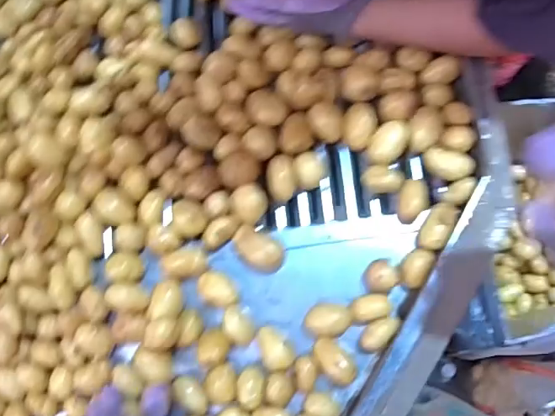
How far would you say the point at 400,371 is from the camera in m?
0.52

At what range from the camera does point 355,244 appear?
58.6cm

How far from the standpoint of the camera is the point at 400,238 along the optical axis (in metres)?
0.58

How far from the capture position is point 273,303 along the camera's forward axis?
0.59 m

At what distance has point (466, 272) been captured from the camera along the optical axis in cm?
52.7

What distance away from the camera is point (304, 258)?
599 mm
